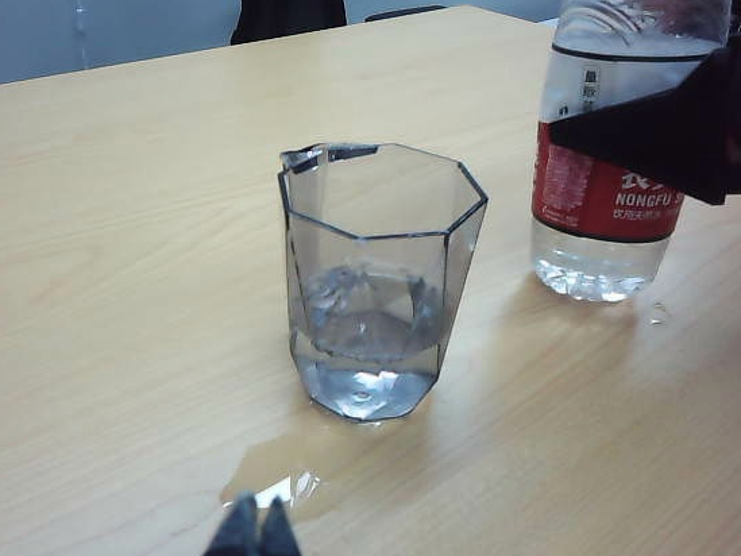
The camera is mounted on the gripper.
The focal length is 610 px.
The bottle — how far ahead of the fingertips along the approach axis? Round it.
Approximately 9 inches
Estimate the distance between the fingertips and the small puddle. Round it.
Approximately 7 inches
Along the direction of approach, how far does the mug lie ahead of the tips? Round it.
Approximately 5 inches
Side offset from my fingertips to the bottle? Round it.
Right by 5 inches
